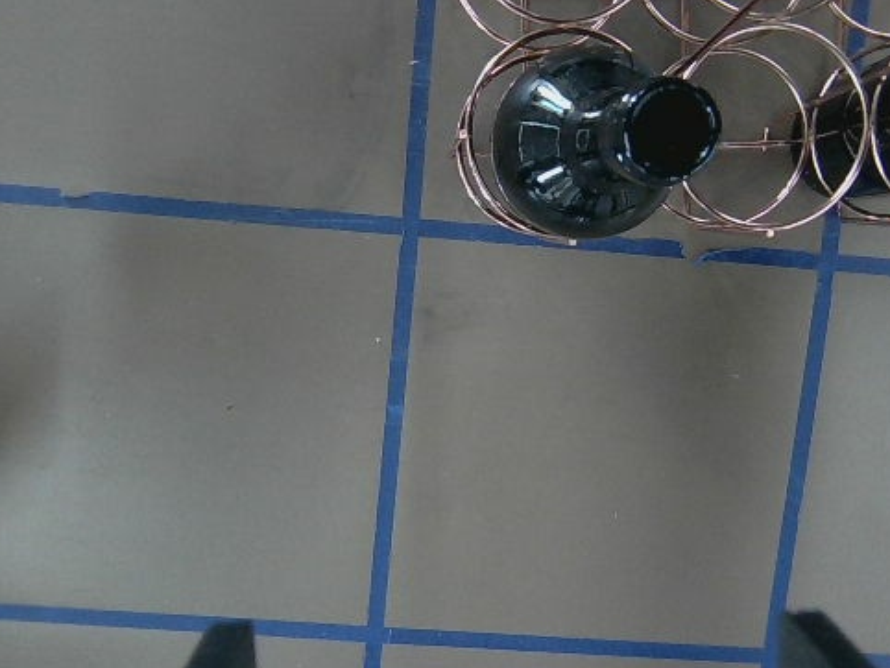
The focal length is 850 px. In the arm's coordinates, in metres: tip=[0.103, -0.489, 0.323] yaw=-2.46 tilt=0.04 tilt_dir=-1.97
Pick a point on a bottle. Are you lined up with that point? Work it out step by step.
Bottle: at (588, 107)
Spot straight below the gripper: (450, 380)
Error right in the image: about 0.041 m
Error up in the image: about 0.119 m
Image right, in the arm's axes = (cos(yaw), sin(yaw)) = (cos(-2.46), sin(-2.46)) = (-0.777, -0.630)
Image up, in the arm's axes = (-sin(yaw), cos(yaw)) = (0.630, -0.777)
Move = error right * image right + error up * image up = 0.041 * (-0.777, -0.630) + 0.119 * (0.630, -0.777) = (0.043, -0.118) m
Goal = tip + move = (0.103, -0.489) + (0.043, -0.118) = (0.146, -0.607) m
Distance to move = sqrt(0.043^2 + (-0.118)^2) = 0.126 m
Lined up (within 0.02 m)? 0.126 >= 0.02, so no
